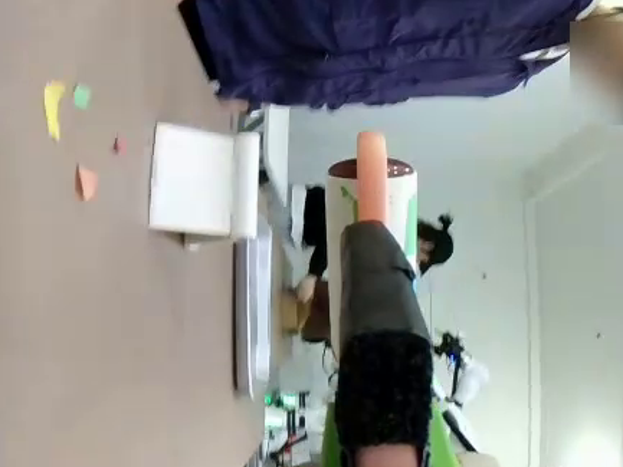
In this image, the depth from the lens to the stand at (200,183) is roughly 0.516m.
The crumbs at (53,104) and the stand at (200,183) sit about 0.227m from each other.
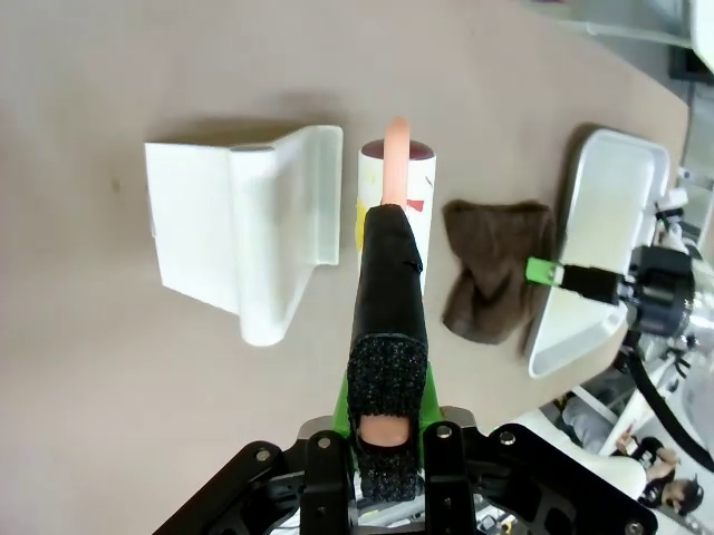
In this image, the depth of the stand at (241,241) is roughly 0.193m.
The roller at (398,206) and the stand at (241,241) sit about 0.080m from each other.
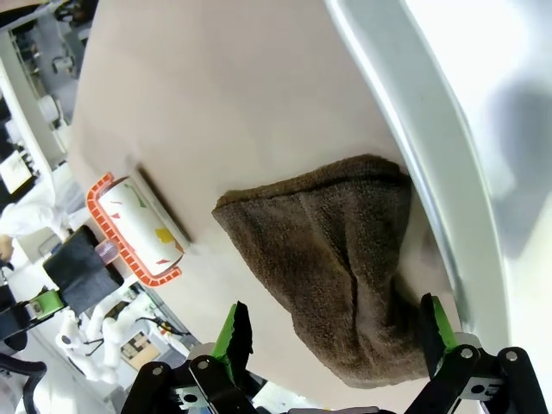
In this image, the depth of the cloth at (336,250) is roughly 0.162m.
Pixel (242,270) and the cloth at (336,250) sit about 0.154m from each other.
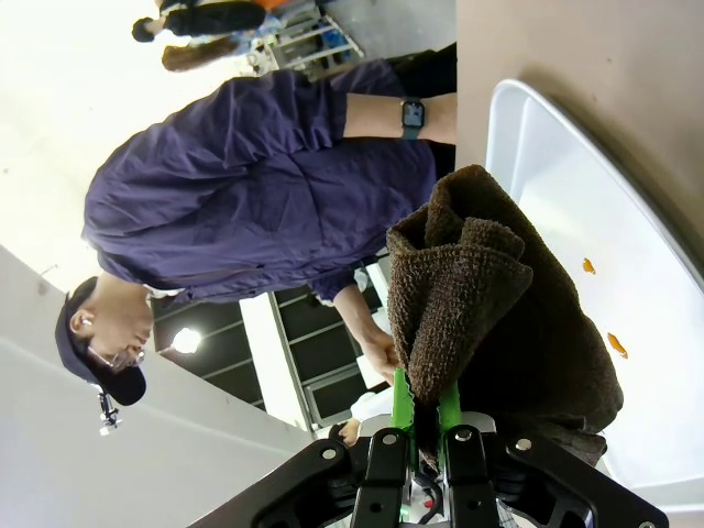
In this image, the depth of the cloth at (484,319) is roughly 0.113m.
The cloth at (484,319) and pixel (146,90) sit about 3.797m from each other.
